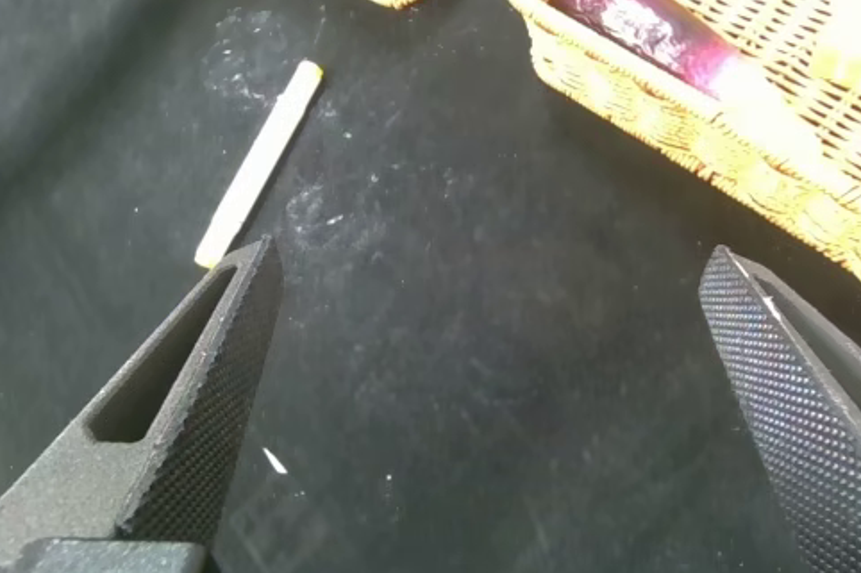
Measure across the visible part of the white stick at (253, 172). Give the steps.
Physical size ≈ 15.5 cm
Edges: (203, 264), (314, 64)
Size in the image = √((314 - 203)² + (264 - 64)²) = 229 px
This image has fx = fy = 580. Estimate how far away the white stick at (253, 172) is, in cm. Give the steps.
Distance = focal length · physical size / size in the image = 580 · 15.5 / 229 = 39.3 cm
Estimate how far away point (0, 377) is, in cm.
44.1
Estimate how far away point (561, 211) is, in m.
0.314
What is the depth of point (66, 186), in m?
0.465
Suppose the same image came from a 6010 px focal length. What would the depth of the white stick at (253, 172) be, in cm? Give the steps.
Distance = focal length · physical size / size in the image = 6010 · 15.5 / 229 = 406.8 cm
